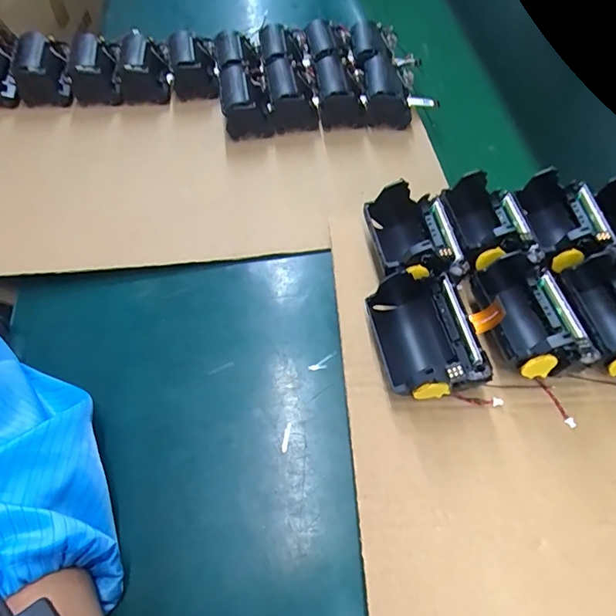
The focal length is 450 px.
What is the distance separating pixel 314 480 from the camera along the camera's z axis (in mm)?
289

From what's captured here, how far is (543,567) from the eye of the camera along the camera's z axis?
221 millimetres

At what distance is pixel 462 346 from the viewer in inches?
10.08

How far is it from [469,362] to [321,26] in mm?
403

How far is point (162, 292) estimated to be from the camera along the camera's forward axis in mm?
367

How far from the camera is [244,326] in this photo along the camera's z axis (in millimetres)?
352

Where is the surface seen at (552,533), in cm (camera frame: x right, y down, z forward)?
(12.5, 11.5, 22.8)

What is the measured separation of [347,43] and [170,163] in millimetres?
237

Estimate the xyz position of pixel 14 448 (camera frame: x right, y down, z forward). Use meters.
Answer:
(-0.157, 0.075, 0.240)

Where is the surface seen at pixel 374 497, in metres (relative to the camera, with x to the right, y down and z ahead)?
(0.034, 0.098, 0.232)

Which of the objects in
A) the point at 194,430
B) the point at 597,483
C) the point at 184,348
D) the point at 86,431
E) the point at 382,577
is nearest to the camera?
the point at 382,577

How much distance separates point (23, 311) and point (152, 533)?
217mm

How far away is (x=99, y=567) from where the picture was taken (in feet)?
0.811

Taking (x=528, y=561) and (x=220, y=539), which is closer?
(x=528, y=561)

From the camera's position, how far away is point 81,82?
452 millimetres

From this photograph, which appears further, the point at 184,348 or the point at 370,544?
the point at 184,348

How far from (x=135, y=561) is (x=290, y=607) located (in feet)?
0.320

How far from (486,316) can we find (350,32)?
1.230ft

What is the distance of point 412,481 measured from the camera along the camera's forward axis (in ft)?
0.781

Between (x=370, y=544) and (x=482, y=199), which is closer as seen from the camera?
(x=370, y=544)

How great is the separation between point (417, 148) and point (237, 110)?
0.576ft

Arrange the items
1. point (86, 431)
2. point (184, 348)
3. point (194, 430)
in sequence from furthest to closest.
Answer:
point (184, 348) → point (194, 430) → point (86, 431)

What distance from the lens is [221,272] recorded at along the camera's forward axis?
14.81 inches
